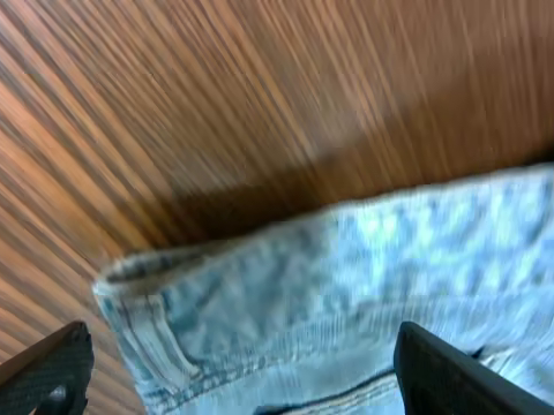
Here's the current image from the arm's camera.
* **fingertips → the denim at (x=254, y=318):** 0.021 meters.
